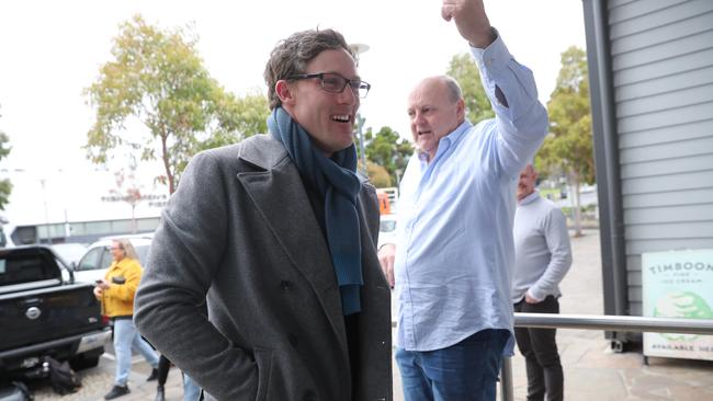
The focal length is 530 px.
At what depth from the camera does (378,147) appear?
75.0ft

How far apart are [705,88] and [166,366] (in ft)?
17.8

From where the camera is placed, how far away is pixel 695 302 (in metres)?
4.70

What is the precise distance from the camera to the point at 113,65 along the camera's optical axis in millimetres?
9078

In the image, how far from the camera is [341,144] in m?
1.39

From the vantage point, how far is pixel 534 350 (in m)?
3.24

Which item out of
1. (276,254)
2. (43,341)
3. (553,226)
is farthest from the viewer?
(43,341)

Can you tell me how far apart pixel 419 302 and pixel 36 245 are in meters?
6.60

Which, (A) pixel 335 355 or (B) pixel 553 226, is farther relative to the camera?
(B) pixel 553 226

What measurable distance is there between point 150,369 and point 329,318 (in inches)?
245

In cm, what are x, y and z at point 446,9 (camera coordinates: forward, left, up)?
(136, -23, 49)

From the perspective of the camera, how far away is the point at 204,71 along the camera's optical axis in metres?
9.55

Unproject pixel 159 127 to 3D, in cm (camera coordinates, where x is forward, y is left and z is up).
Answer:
(909, 339, 126)

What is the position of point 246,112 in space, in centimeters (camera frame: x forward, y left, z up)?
(891, 186, 149)

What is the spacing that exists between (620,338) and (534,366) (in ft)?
7.19

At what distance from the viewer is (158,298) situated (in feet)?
3.73

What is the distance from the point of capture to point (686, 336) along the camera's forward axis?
4.68 m

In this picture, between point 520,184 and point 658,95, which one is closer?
point 520,184

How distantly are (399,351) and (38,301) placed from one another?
17.6 feet

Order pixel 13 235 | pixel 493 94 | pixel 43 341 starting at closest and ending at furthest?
pixel 493 94, pixel 43 341, pixel 13 235

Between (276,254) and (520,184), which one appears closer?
(276,254)

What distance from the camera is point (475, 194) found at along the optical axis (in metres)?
1.85

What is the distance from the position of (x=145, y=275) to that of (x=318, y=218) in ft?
1.41
